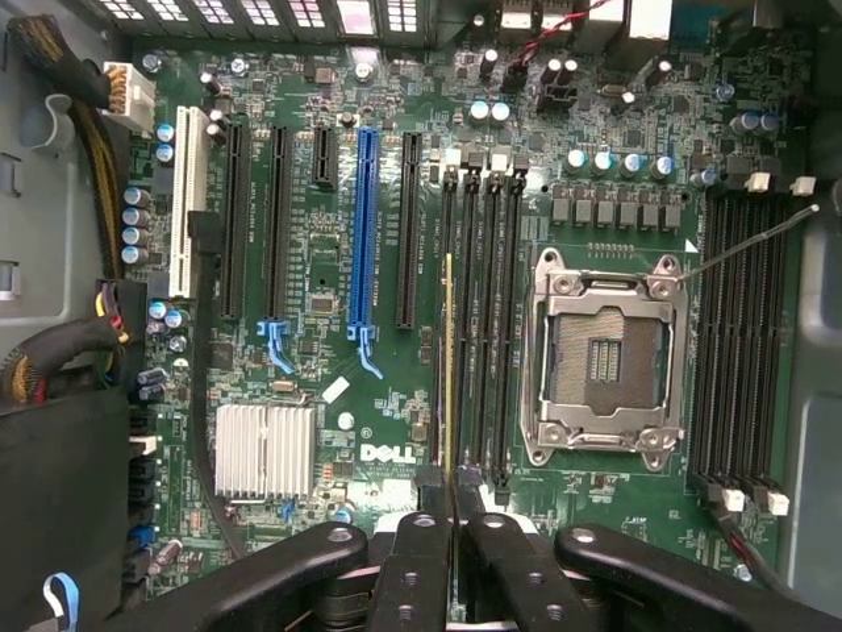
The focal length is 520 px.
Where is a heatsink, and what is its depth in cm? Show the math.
Pixel: (265, 450)
Edges: (216, 451), (313, 451)
Apparent size = 313 - 216 = 97 px
True size ≈ 4.5 cm
Depth = focal length * true size / apparent size = 520 * 4.5 / 97 = 24.1 cm
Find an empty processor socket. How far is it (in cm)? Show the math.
Pixel: (604, 357)
Edges: (600, 450), (608, 273)
Apparent size = sqrt((608 - 600)^2 + (450 - 273)^2) = 177 px
True size ≈ 8.3 cm
Depth = focal length * true size / apparent size = 520 * 8.3 / 177 = 24.4 cm
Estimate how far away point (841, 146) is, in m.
0.228
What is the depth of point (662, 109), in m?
0.243
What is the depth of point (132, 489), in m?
0.243
